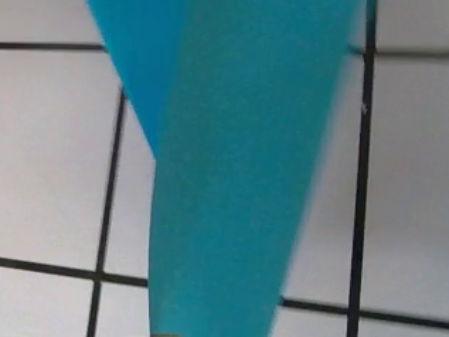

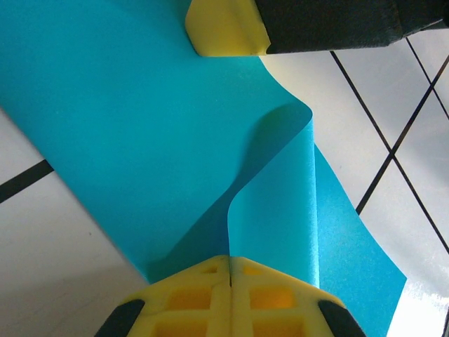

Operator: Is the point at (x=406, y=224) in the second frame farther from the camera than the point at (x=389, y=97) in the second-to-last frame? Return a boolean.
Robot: false
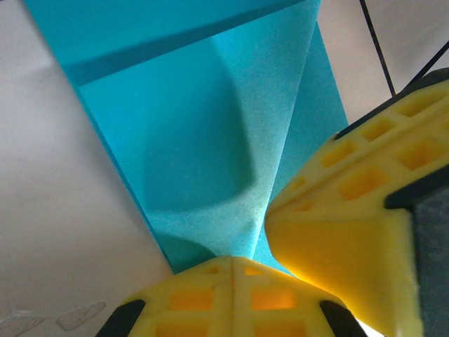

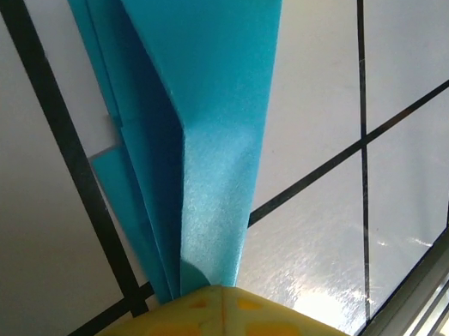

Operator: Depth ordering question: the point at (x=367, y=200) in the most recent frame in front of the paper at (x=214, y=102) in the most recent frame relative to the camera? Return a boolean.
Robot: false
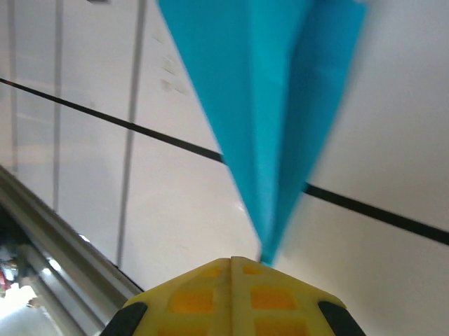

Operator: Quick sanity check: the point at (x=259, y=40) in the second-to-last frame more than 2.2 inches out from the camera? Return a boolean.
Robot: true
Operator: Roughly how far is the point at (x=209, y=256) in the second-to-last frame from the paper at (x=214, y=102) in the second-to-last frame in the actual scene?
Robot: 1.5 inches
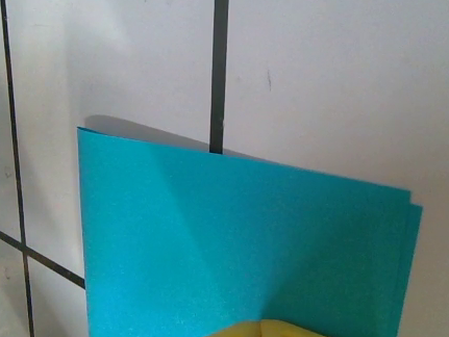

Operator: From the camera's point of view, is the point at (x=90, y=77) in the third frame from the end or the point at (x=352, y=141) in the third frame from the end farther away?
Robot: the point at (x=352, y=141) in the third frame from the end
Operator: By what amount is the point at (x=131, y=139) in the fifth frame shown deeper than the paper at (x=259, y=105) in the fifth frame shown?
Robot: 2.5 inches
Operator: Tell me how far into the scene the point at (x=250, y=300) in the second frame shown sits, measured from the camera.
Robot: 2.6 inches
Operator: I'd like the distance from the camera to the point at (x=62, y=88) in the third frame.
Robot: 2.7 inches
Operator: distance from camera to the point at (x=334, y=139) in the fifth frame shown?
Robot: 3.7 inches
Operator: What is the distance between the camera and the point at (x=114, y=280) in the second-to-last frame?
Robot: 7.6 inches
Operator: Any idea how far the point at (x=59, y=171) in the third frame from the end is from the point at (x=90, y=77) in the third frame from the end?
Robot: 0.7 inches
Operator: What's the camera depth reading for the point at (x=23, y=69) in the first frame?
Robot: 9.8 inches
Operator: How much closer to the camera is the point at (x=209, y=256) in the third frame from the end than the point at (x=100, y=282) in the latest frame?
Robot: 1.9 inches
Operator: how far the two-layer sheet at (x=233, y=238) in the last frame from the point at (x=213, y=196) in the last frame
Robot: 0.4 inches
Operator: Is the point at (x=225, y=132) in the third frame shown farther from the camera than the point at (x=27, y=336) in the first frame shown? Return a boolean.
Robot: false
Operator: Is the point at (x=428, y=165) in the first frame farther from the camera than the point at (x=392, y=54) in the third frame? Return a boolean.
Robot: true
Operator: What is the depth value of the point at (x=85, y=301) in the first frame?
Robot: 8.9 inches
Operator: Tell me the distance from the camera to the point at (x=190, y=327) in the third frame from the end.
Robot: 2.7 inches
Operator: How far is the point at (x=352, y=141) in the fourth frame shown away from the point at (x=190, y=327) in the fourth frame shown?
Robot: 3.5 inches
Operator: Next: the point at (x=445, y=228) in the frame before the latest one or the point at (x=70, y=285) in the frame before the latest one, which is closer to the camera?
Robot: the point at (x=445, y=228) in the frame before the latest one
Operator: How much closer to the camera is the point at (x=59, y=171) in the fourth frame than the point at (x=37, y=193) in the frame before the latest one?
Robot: 8.1 inches
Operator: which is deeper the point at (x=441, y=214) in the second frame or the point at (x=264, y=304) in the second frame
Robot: the point at (x=441, y=214) in the second frame
